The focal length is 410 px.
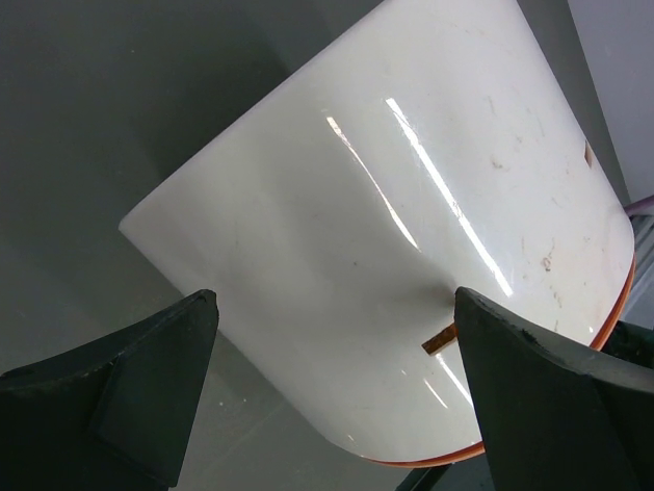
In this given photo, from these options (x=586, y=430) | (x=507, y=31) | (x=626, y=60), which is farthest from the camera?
(x=626, y=60)

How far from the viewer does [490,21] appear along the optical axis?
149mm

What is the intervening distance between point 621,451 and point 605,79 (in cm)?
70.5

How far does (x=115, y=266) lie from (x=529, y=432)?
30.9 cm

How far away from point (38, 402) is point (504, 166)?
0.508 feet

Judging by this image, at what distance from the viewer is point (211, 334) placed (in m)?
0.145

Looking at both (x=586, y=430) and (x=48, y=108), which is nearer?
(x=586, y=430)

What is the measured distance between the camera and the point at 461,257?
0.151m

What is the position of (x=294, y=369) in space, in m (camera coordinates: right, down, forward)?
(-0.013, 0.051, 0.167)

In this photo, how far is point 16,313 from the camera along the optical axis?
28.8 centimetres

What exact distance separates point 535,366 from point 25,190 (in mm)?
333

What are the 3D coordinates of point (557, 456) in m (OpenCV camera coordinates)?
(0.044, 0.040, 0.076)

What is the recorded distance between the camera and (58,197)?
0.969 feet

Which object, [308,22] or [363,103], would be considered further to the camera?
[308,22]

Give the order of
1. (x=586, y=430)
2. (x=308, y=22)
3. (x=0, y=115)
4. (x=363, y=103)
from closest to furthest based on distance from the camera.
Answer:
(x=586, y=430) → (x=363, y=103) → (x=0, y=115) → (x=308, y=22)

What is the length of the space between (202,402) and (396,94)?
0.314 m

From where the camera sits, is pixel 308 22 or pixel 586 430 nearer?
pixel 586 430

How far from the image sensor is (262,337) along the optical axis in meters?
0.163

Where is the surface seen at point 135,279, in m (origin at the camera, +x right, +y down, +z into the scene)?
(-0.152, 0.027, 0.322)

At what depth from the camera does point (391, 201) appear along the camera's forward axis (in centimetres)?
14.1

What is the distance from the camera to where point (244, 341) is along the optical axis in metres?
0.169

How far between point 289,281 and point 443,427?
0.291 feet

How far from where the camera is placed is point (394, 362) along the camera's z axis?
0.160 m
